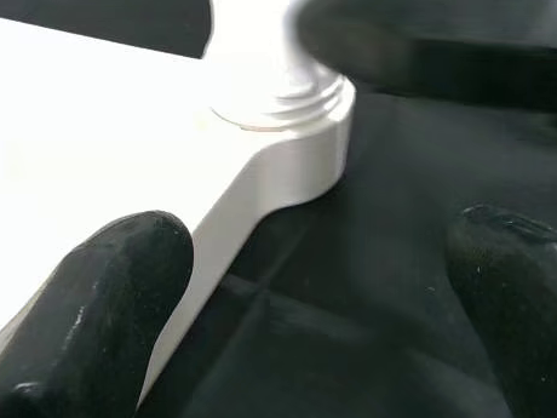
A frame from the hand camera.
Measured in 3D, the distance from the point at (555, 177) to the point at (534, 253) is 16.1 centimetres.
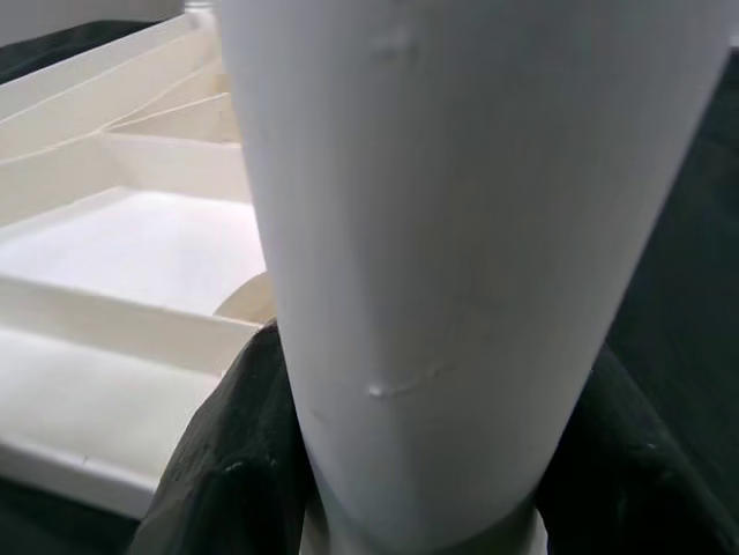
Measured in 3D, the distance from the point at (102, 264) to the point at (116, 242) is 1.7 centimetres.
